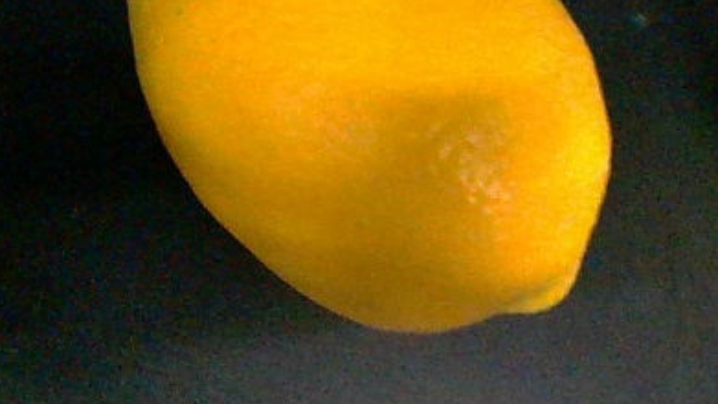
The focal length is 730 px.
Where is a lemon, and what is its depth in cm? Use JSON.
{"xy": [371, 85], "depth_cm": 9.2}
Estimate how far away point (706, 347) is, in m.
0.183
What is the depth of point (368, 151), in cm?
9.4
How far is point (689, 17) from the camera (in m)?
0.183
